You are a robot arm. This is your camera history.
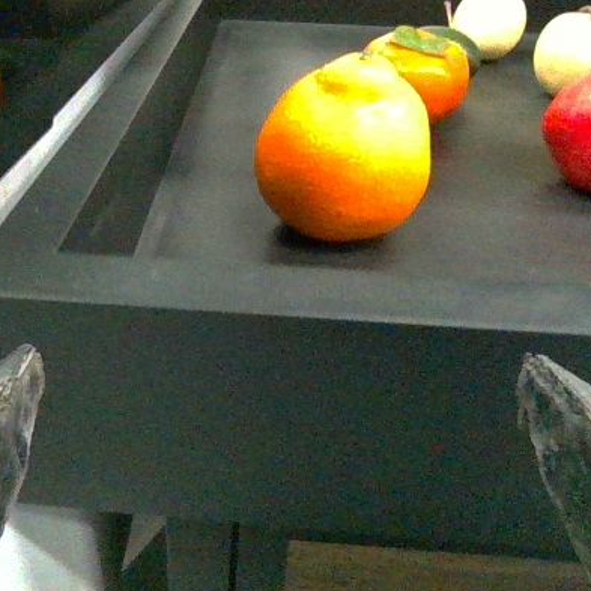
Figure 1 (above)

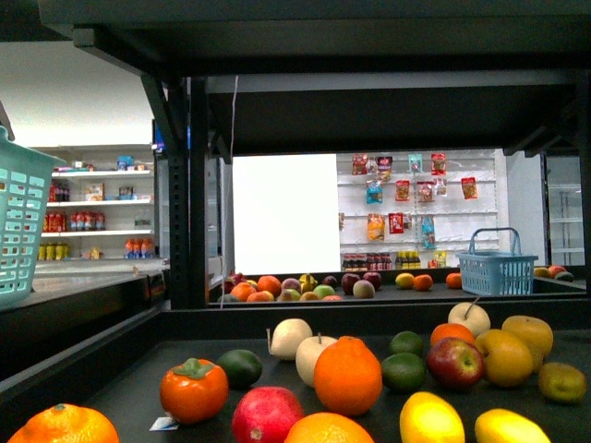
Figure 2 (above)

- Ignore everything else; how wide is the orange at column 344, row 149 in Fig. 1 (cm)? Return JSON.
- {"answer_cm": 9.3}
